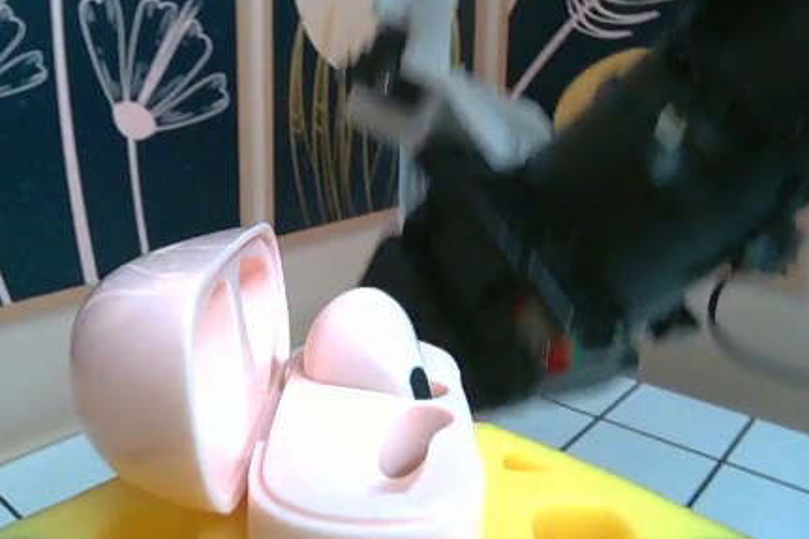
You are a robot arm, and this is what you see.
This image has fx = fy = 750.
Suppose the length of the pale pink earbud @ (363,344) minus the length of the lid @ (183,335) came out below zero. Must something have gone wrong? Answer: no
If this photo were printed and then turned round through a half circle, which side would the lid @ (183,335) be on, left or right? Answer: right
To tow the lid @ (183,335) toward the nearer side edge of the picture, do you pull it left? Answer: yes
